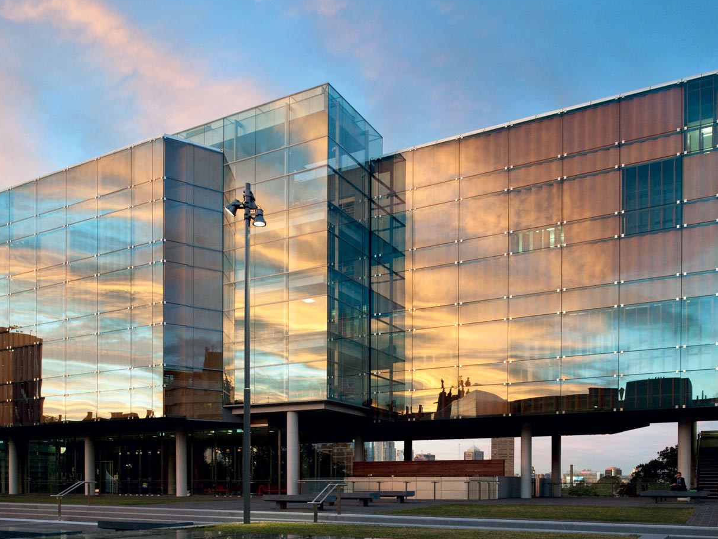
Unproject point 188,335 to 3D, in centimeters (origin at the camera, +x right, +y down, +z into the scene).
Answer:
(-928, 358, 4215)

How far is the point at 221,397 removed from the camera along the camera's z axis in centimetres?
4246

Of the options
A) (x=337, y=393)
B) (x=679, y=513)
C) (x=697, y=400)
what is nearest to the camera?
(x=679, y=513)

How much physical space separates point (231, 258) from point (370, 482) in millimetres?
14789

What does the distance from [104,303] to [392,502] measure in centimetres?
2125

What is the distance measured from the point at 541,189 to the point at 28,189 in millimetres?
32951

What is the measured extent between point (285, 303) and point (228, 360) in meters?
5.33

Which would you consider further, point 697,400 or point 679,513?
point 697,400

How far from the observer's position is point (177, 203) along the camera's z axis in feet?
141

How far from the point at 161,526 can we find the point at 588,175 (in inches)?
1058

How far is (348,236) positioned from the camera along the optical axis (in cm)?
4181

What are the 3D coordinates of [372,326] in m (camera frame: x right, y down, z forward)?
(0.78, 3.23, 43.51)

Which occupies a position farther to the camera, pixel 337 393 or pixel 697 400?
pixel 337 393

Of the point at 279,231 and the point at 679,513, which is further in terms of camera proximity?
the point at 279,231

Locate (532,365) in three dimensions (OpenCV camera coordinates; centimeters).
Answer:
(883, 490, 3844)

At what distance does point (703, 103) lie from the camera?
34621 mm

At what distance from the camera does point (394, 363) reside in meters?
43.3

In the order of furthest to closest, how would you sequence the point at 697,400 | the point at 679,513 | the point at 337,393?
the point at 337,393
the point at 697,400
the point at 679,513

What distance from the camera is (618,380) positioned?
3562cm

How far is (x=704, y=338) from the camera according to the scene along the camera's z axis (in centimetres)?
3345

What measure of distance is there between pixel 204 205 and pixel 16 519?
1898cm

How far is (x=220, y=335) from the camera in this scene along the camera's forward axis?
4315 centimetres

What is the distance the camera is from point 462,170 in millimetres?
42430
